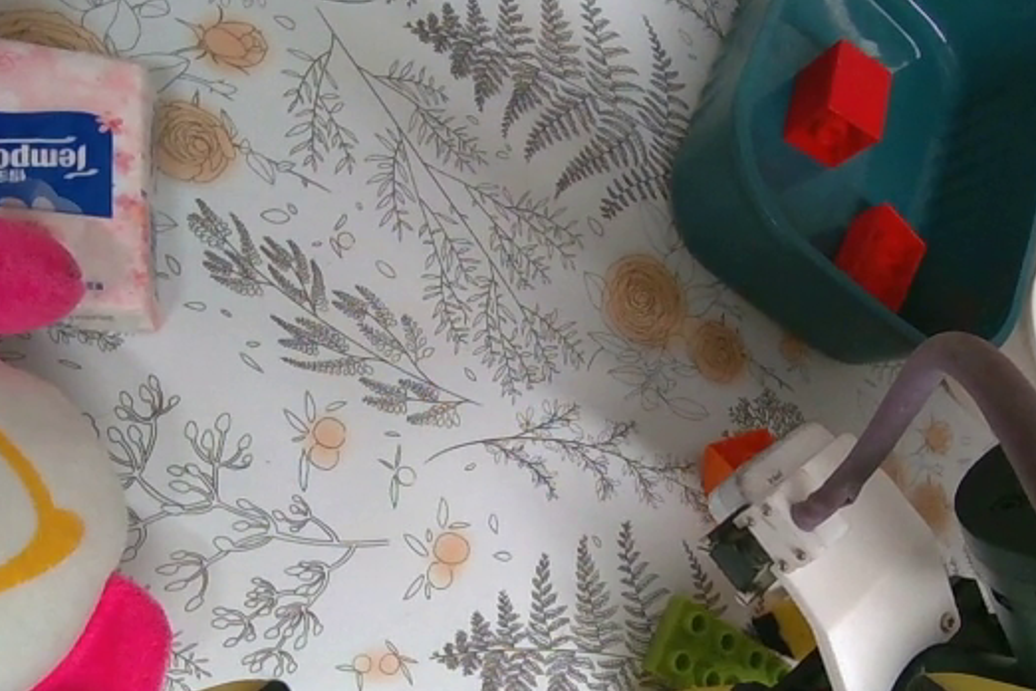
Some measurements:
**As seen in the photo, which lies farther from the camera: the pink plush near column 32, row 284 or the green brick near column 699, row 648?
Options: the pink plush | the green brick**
the green brick

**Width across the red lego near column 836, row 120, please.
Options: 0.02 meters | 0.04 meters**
0.04 meters

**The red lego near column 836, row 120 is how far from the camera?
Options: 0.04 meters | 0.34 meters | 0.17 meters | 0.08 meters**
0.34 meters

